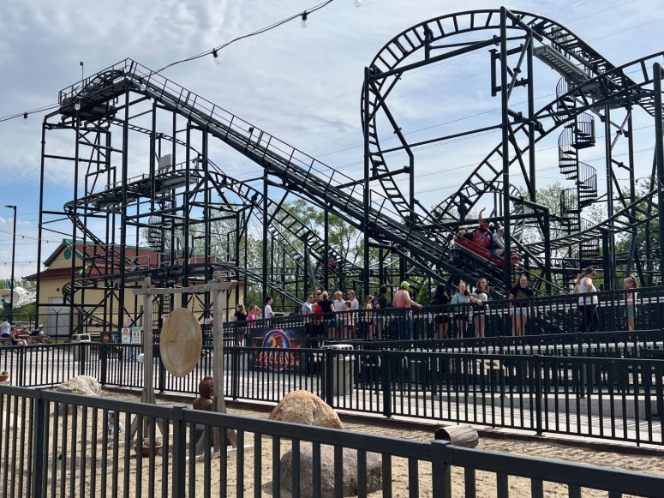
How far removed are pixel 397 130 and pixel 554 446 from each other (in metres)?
20.2

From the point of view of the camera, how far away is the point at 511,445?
846 centimetres

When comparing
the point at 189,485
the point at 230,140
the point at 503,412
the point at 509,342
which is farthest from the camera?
the point at 230,140

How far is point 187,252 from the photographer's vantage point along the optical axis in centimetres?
2996

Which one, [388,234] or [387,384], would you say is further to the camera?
[388,234]

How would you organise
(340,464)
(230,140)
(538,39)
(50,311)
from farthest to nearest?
(50,311) → (230,140) → (538,39) → (340,464)

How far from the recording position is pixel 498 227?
21178 mm

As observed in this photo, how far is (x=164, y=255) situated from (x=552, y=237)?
23.4 m

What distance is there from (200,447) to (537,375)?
4.43 metres

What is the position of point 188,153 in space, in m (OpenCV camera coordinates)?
(-6.72, -4.46, 30.96)

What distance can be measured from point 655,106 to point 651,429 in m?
14.7

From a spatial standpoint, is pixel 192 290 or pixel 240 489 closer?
pixel 240 489

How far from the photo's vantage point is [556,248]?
25.7 metres

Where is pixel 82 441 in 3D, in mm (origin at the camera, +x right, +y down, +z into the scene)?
(-1893, 1463, 4944)

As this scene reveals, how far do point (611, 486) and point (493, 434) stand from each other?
22.1 ft

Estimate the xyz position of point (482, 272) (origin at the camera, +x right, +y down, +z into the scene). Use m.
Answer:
(4.93, 0.76, 21.88)

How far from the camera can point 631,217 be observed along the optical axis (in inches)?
919

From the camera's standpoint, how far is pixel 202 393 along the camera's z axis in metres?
9.34

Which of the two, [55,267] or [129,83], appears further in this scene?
[55,267]

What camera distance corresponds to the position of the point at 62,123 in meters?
35.5

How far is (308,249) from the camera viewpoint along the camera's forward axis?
3361 centimetres

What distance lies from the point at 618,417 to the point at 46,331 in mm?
39628

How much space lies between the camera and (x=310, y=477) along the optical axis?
6194 millimetres
